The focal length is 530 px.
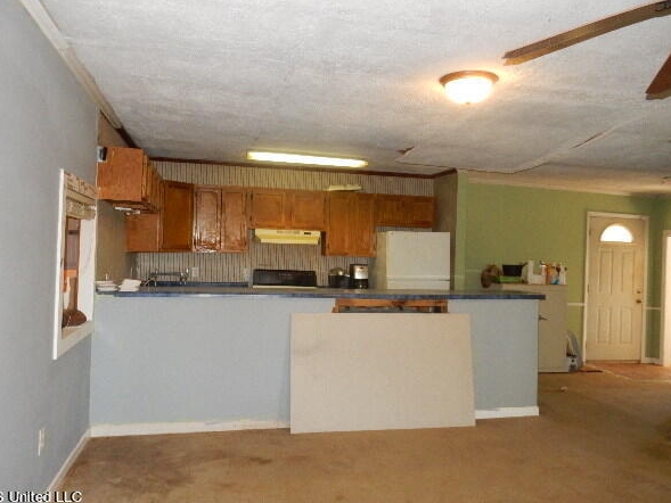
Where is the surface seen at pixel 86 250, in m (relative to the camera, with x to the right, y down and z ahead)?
(-1.82, 0.00, 3.82)

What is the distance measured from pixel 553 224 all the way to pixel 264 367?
5.12m

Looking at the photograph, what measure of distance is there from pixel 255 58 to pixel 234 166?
11.8ft

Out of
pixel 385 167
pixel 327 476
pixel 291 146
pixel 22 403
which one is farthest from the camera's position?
pixel 385 167

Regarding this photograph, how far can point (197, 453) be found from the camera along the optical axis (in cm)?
369

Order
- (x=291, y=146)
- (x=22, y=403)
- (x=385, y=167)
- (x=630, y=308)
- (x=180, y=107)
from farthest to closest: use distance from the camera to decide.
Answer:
1. (x=630, y=308)
2. (x=385, y=167)
3. (x=291, y=146)
4. (x=180, y=107)
5. (x=22, y=403)

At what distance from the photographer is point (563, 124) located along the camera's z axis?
4195mm

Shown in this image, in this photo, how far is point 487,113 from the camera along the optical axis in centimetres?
395

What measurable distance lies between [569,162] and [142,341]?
4605 mm

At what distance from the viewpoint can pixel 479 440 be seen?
4.16m

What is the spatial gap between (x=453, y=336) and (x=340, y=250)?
2253mm

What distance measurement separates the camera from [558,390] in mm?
5905

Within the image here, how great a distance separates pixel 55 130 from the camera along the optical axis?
9.29 ft

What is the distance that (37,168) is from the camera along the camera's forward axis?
8.37 feet

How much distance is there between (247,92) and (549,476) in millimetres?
3252

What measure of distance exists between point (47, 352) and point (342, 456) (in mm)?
2035

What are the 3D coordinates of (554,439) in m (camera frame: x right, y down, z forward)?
(1.75, 1.51, 4.23)

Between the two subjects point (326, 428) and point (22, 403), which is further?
point (326, 428)

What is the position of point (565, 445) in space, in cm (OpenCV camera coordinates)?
(178, 151, 411)

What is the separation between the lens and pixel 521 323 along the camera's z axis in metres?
4.92

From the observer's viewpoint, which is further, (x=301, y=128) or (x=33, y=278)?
(x=301, y=128)

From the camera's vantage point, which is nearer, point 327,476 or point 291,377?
point 327,476

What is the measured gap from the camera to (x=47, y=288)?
2.77 meters
